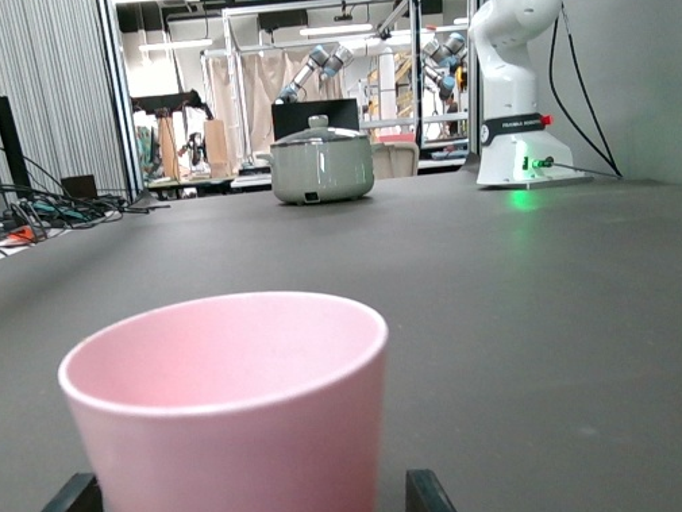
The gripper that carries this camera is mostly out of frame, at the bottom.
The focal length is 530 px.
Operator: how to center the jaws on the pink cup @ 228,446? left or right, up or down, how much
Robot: 0 mm to the left; 45 mm up
